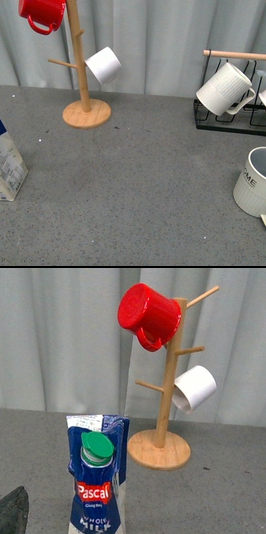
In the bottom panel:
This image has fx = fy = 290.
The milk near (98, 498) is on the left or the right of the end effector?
Left.
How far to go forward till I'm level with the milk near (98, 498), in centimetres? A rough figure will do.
13 cm.
